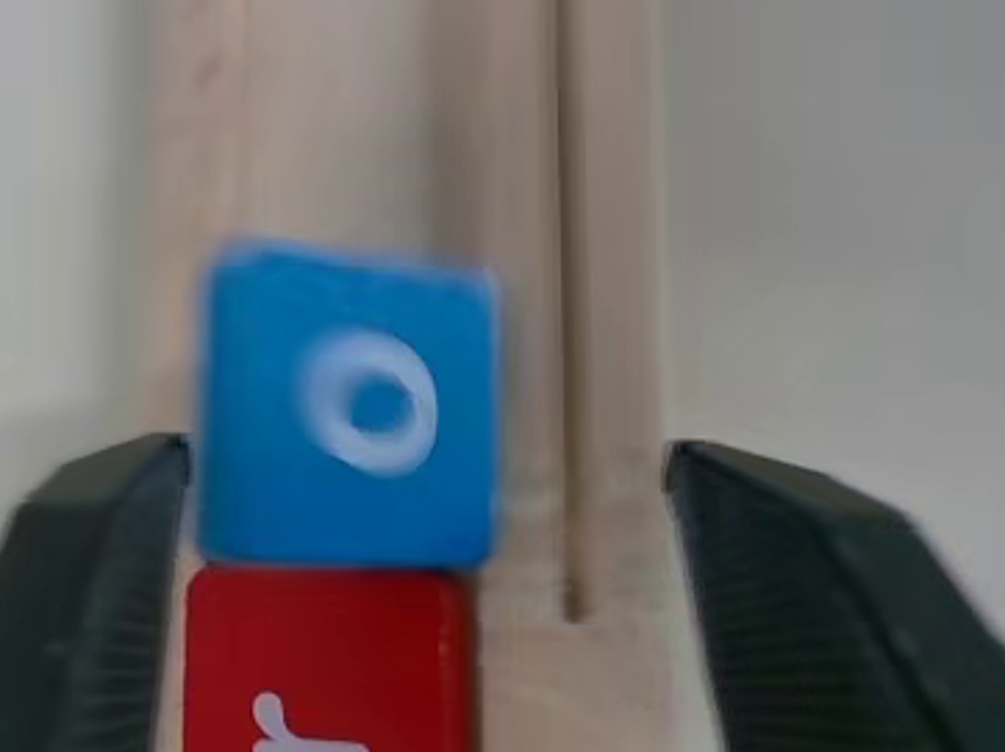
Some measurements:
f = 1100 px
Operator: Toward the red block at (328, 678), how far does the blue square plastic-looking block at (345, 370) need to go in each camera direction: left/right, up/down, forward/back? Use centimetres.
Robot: 0.2 cm left, 3.1 cm down, 0.3 cm forward
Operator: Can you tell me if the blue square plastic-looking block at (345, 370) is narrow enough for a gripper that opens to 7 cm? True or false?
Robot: true
